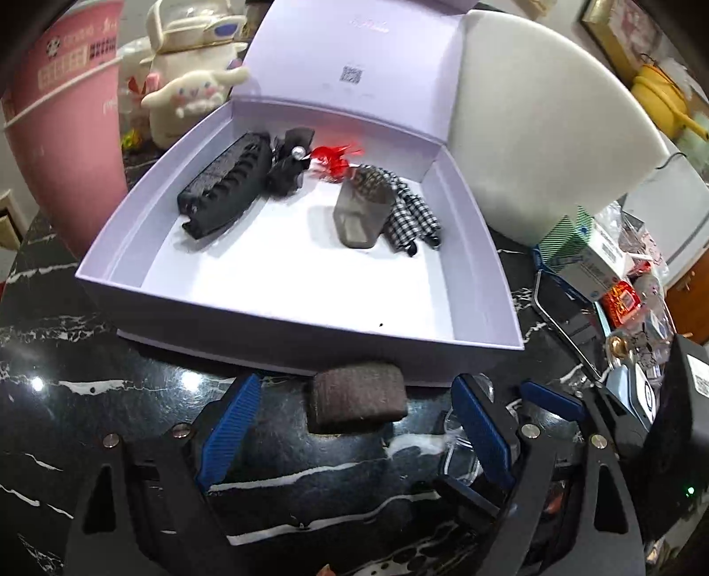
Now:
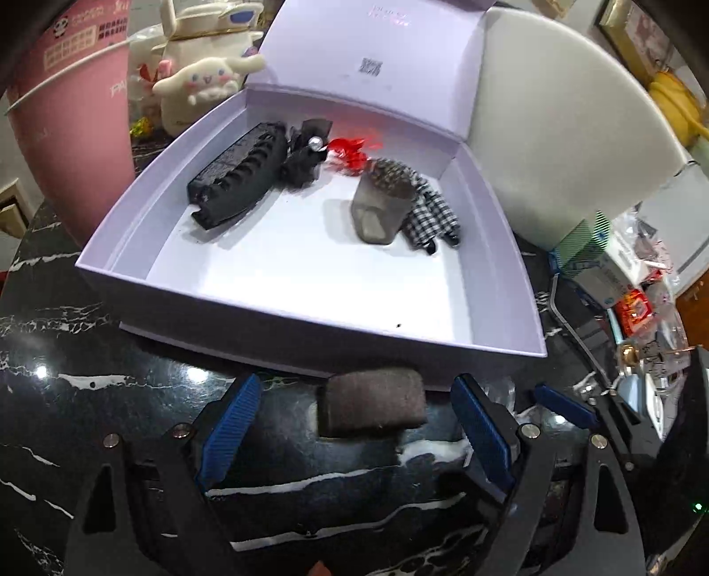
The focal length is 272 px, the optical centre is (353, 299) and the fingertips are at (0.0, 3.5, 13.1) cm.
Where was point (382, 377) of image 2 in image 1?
[364, 374]
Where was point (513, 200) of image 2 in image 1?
[494, 199]
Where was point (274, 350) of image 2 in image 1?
[263, 351]
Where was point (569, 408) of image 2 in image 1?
[556, 402]
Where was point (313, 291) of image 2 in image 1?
[300, 294]
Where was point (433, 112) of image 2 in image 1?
[413, 117]
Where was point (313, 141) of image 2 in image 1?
[296, 151]
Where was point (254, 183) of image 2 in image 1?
[241, 193]
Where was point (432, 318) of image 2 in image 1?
[414, 316]
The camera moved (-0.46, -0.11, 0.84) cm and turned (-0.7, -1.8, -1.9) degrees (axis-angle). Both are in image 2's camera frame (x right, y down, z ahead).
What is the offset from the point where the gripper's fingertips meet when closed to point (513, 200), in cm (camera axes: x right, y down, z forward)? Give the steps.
In image 1: (494, 199)
Lens distortion: too large to triangulate
Depth by eye ≈ 24.2 cm
Right of the camera ≈ 17.2 cm
Down from the camera ≈ -10.7 cm
From the fingertips = (right, down, depth) − fingertips = (17.2, -10.7, 24.2) − (0.0, 3.5, 13.1) = (17.2, -14.2, 11.1) cm
Is that point where the fingertips would close? no
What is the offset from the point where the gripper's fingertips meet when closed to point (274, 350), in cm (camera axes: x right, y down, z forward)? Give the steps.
In image 1: (263, 351)
Lens distortion: small
Without the rotation = (263, 351) rotated by (0.7, 1.8, 1.9) degrees = (271, 344)
Shift in y = 344 − 350 = -6 px, too small to triangulate
Depth by eye ≈ 11.1 cm
Right of the camera ≈ -3.4 cm
Down from the camera ≈ 2.2 cm
From the fingertips = (right, down, depth) − fingertips = (-3.4, 2.2, 11.1) − (0.0, 3.5, 13.1) = (-3.4, -1.3, -2.0) cm
Is that point where the fingertips would close? maybe
